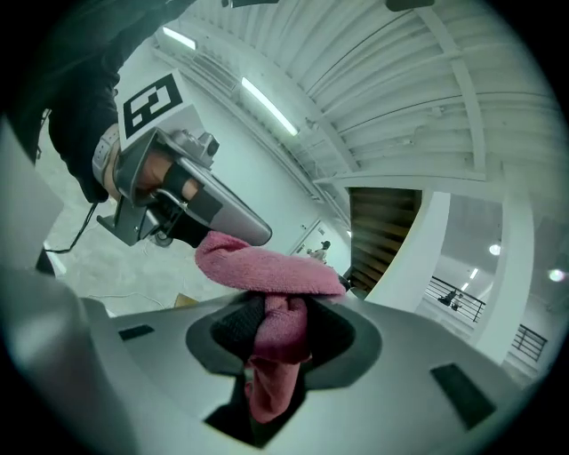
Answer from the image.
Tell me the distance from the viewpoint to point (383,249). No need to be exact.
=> Roughly 2.1 metres.
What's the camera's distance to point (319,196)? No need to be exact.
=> Estimated at 3.3 metres.
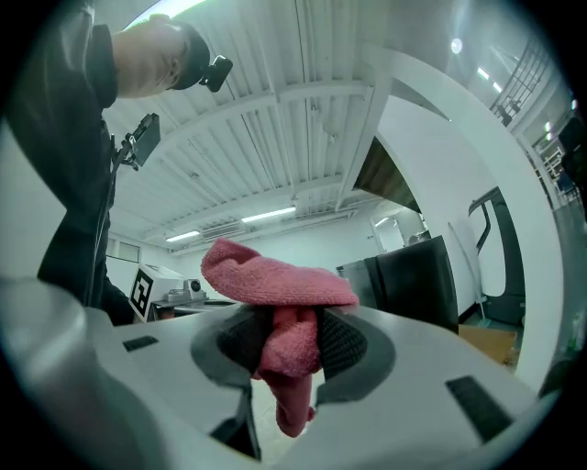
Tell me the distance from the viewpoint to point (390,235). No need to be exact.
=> Roughly 3.8 metres.
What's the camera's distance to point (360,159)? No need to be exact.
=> Estimated at 1.9 metres.
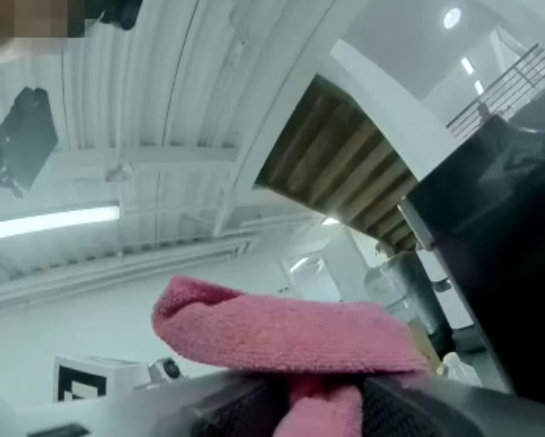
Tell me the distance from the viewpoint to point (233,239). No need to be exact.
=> Roughly 3.3 metres.
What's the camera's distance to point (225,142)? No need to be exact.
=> Estimated at 2.3 metres.
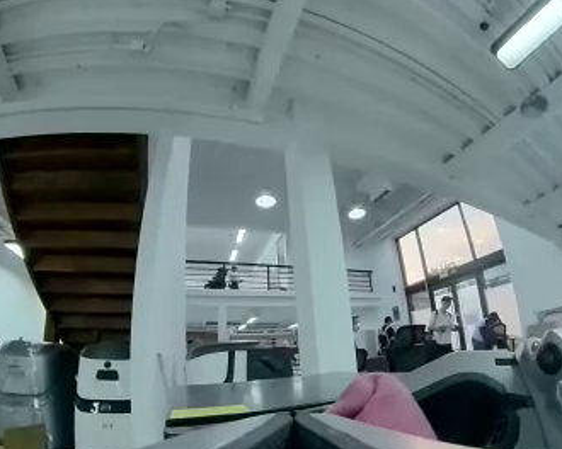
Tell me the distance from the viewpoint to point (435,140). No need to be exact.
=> Roughly 2.2 metres.
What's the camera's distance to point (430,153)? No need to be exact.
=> Estimated at 2.3 metres.
